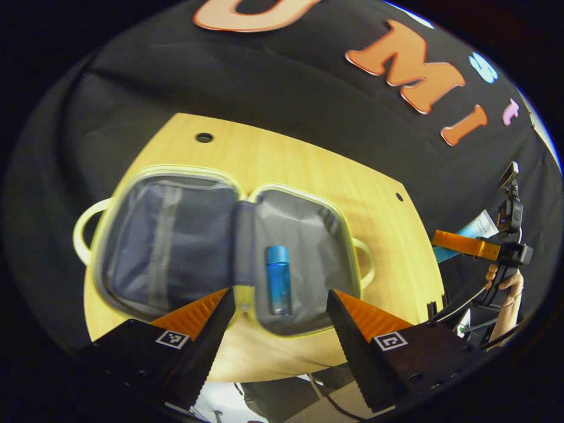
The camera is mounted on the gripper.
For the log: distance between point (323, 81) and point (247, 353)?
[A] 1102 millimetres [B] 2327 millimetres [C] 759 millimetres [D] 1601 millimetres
[C] 759 millimetres
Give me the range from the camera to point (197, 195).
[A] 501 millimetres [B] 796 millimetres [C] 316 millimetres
[C] 316 millimetres
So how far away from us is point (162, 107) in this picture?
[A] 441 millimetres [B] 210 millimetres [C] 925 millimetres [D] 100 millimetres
[A] 441 millimetres
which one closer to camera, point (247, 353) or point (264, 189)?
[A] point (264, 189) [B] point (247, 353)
[B] point (247, 353)
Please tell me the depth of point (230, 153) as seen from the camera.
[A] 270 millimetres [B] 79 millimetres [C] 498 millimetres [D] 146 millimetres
[C] 498 millimetres
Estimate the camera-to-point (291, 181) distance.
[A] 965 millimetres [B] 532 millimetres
[B] 532 millimetres
